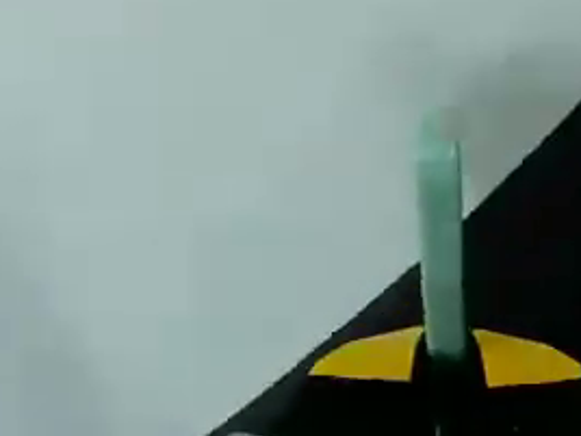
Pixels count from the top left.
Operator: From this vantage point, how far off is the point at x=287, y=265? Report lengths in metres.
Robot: It's 0.642 metres away.
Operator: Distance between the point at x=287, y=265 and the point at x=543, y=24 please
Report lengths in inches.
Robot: My estimate is 20.4 inches.
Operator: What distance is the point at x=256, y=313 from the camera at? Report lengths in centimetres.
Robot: 65.6 centimetres.
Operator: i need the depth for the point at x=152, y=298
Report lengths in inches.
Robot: 26.1 inches from the camera.
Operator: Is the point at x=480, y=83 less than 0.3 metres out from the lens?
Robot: No.
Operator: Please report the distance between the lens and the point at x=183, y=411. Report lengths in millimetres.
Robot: I'd estimate 692 millimetres.
